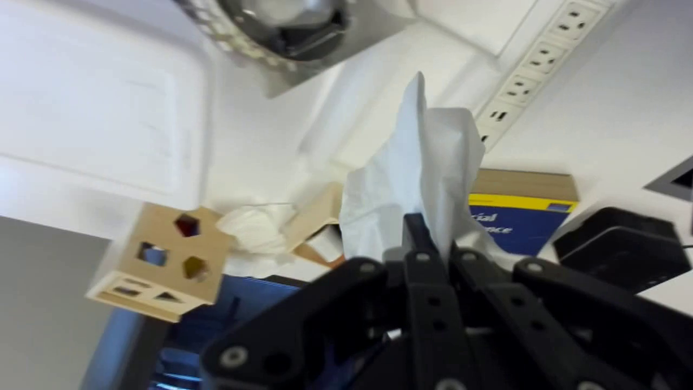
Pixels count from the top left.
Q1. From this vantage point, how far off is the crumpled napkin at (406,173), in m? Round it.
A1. 0.17 metres.

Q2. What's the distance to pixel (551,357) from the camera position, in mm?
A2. 77 millimetres.

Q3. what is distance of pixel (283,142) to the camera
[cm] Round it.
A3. 50 centimetres.

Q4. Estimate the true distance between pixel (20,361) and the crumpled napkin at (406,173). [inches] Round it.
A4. 45 inches.

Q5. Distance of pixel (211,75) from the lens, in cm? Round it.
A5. 28 centimetres.

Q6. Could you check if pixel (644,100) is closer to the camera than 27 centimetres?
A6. No.

